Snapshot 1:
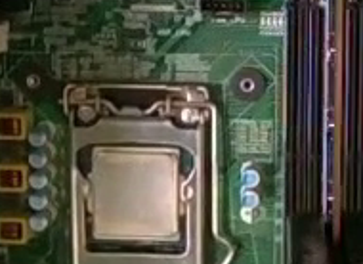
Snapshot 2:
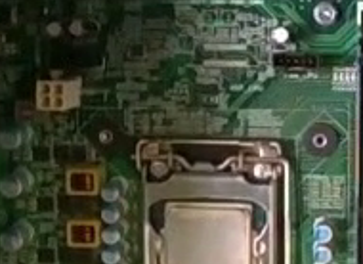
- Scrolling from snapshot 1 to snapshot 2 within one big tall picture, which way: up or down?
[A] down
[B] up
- [B] up
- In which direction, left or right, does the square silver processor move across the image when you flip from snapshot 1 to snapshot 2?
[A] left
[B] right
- [B] right
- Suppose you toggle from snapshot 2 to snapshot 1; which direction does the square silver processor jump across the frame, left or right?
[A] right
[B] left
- [B] left
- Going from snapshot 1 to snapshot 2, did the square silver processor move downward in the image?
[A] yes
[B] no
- [A] yes
